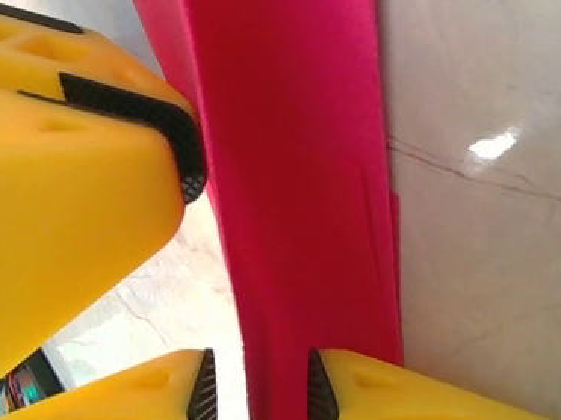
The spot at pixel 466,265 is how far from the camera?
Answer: 3.0 inches.
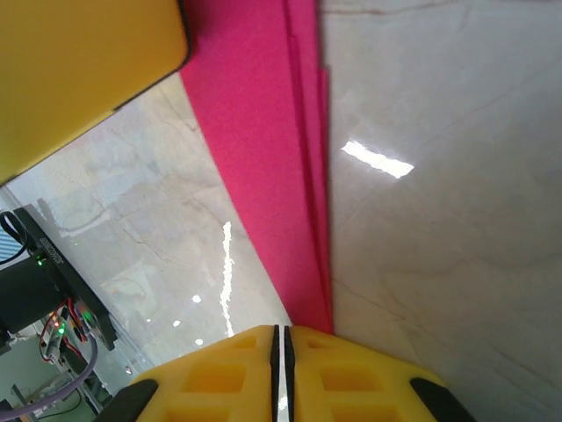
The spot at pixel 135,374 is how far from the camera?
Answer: 13.5 inches.
